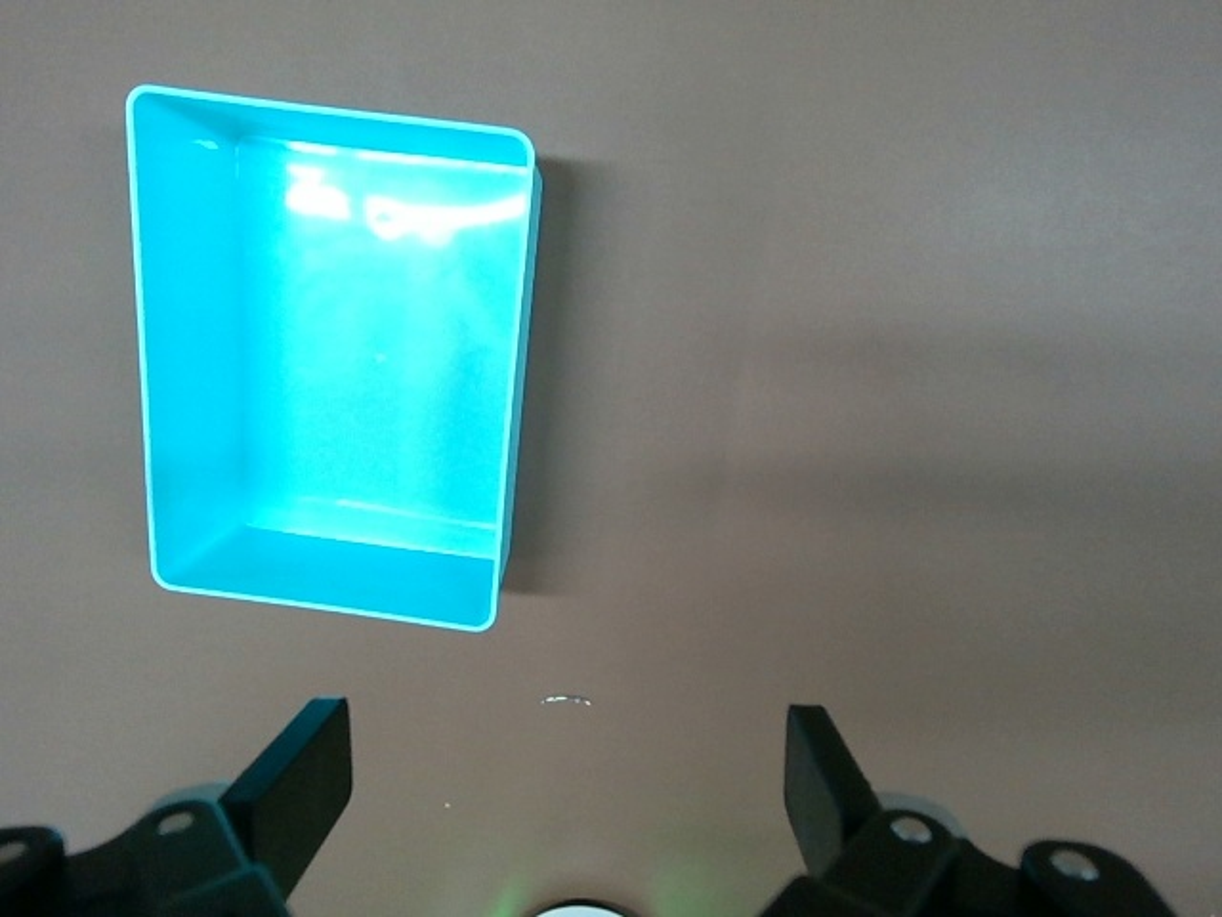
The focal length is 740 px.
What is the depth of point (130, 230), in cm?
54.0
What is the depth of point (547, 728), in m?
0.64
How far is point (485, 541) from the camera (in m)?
0.60
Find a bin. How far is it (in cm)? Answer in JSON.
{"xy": [325, 365], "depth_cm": 56.3}
